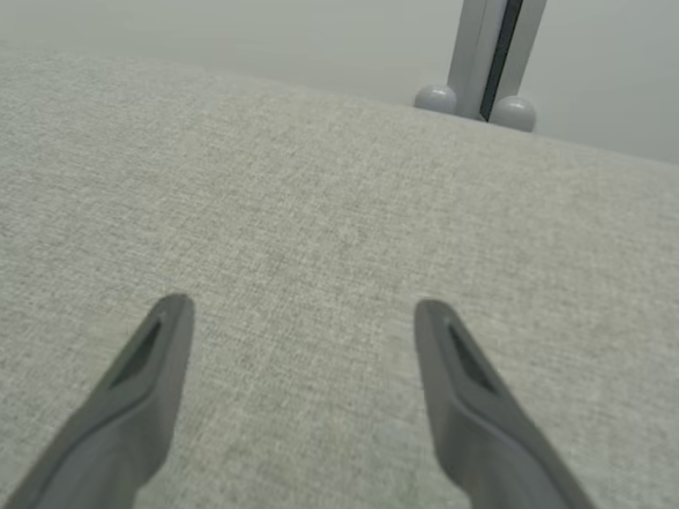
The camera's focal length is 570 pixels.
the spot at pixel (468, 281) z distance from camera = 16.5 cm.
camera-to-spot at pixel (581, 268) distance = 17.5 cm.
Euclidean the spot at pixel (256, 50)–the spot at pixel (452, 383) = 54.6 cm.
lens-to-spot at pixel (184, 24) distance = 58.2 cm.
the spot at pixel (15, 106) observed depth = 23.1 cm.
